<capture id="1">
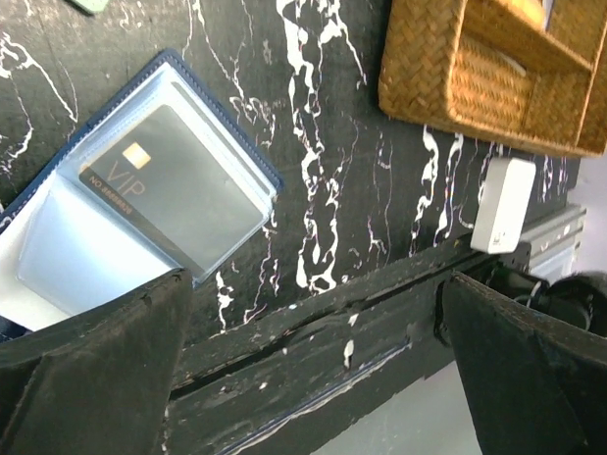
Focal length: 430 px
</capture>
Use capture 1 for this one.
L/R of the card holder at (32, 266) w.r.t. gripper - Left.
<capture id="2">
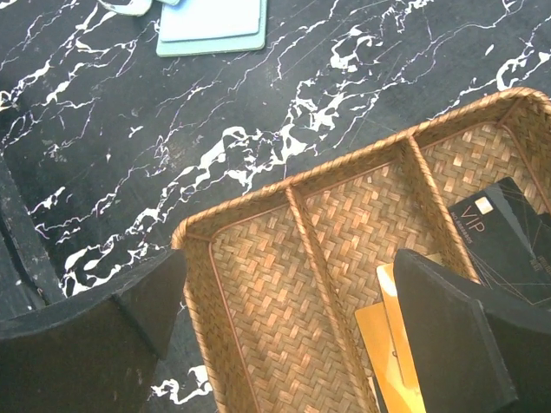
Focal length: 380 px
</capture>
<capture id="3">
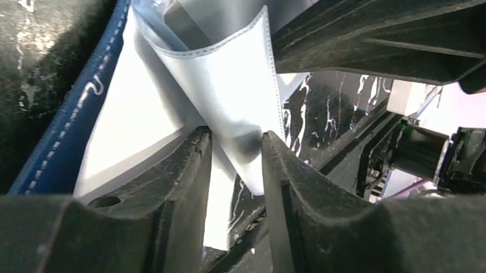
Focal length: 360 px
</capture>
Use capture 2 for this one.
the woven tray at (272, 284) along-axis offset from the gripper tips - 6.1 cm.
